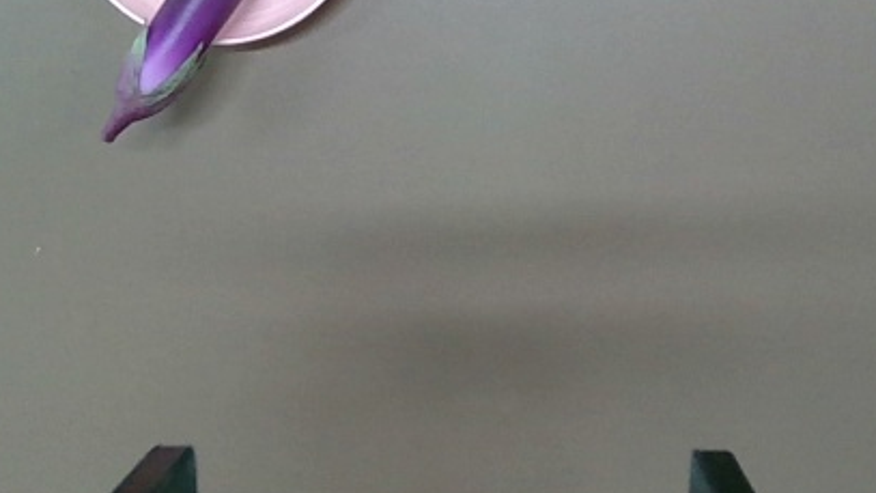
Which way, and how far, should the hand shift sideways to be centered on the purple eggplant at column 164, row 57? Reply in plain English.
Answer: Around 18.8 cm to the left.
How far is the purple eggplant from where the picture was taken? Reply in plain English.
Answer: It's about 49.1 cm away.
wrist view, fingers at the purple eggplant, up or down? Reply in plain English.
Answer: Up, in the image.
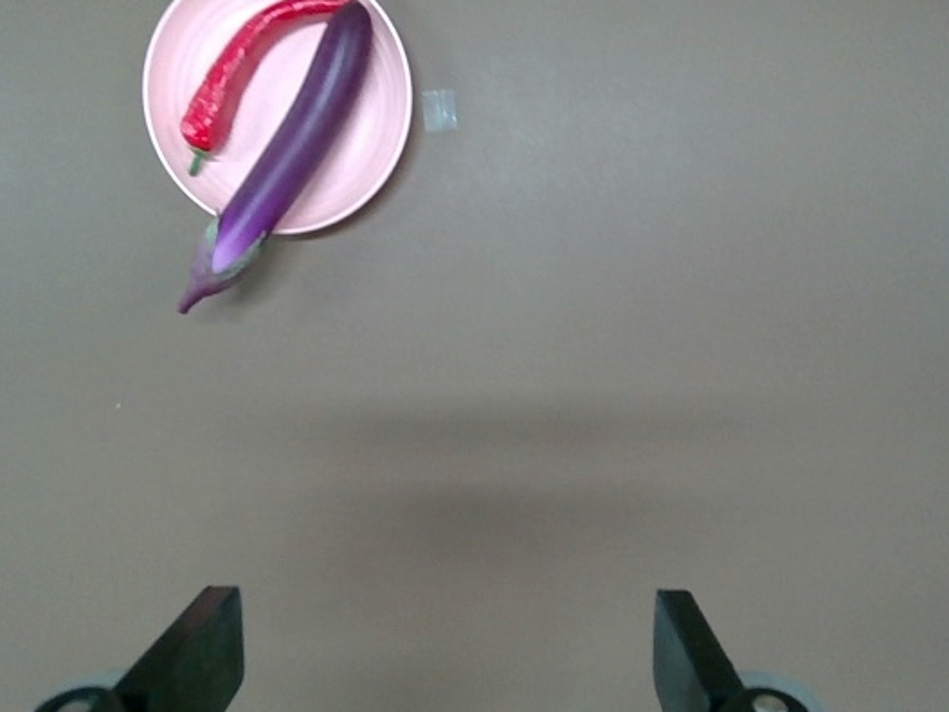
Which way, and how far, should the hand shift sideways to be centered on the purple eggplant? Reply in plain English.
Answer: Around 13.1 cm to the left.
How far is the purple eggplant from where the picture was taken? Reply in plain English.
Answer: It's about 48.5 cm away.
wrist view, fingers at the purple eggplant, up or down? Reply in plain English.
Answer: Up, in the image.
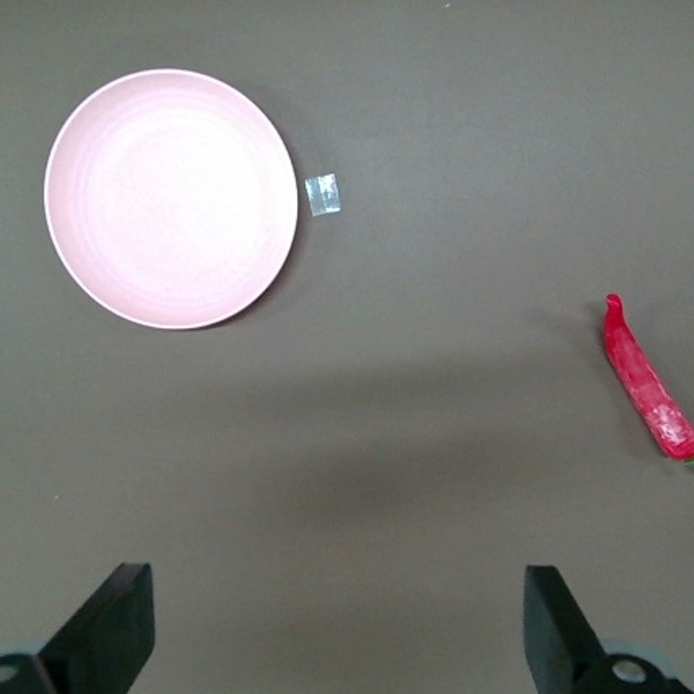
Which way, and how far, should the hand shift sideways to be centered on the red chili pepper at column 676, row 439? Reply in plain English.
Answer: Around 24.9 cm to the right.
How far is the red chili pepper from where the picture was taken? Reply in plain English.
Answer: It's about 50.6 cm away.
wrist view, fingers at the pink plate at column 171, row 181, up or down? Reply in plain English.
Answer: Up, in the image.
